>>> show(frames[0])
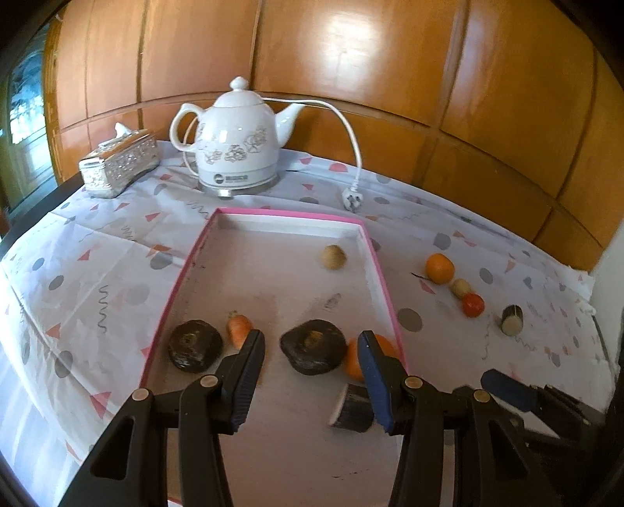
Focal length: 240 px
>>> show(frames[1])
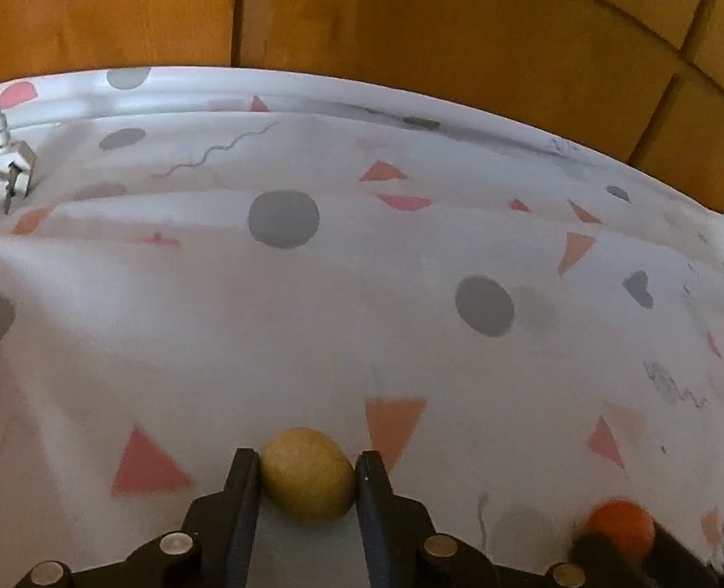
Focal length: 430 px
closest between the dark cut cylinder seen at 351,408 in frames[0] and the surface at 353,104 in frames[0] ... dark cut cylinder seen at 351,408 in frames[0]
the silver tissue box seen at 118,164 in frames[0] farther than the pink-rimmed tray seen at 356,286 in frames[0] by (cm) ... 7.4
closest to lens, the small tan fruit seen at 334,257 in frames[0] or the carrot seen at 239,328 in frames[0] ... carrot
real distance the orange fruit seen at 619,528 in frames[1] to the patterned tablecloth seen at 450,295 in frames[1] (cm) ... 12.3
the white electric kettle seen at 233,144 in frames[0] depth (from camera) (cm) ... 30.6
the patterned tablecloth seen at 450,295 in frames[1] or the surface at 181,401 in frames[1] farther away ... patterned tablecloth seen at 450,295 in frames[1]
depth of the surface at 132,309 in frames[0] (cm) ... 19.1
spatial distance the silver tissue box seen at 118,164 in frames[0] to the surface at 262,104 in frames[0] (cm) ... 30.7
